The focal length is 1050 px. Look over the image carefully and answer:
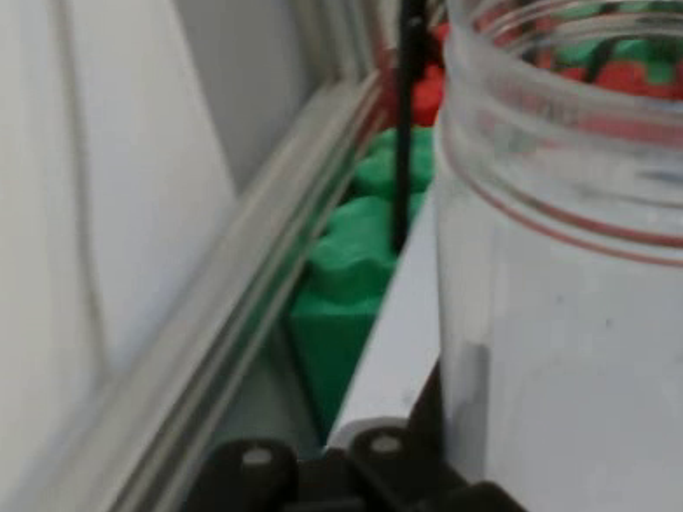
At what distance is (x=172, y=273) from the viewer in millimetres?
851

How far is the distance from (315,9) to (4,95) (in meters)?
0.503

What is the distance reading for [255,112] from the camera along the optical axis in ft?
3.331

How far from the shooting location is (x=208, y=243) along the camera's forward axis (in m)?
0.906

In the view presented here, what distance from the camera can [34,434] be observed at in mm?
694

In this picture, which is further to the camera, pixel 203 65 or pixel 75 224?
pixel 203 65

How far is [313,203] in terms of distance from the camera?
949mm

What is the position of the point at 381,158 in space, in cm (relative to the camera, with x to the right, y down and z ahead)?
(3.9, -9.6, 102.7)

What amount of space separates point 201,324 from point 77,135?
0.520 feet

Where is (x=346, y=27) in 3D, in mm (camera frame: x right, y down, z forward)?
(5, -249, 1138)

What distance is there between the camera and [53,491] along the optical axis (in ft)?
2.103

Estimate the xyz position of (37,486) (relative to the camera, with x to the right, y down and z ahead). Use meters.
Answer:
(-0.184, 0.140, 0.668)

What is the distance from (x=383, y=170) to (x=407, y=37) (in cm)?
20.0

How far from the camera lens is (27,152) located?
2.303 ft

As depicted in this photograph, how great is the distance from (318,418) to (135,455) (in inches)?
15.40

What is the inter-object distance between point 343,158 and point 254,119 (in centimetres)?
9.4

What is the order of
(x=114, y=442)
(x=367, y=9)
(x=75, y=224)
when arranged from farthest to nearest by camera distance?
(x=367, y=9) > (x=75, y=224) > (x=114, y=442)

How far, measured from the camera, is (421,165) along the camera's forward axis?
3.293 ft

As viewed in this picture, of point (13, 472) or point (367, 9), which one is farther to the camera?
point (367, 9)

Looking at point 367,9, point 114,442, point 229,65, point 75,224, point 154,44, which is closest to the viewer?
point 114,442

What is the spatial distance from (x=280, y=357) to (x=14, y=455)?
15.04 inches

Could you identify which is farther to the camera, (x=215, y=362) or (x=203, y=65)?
(x=203, y=65)

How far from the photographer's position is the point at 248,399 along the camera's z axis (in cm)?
96.5
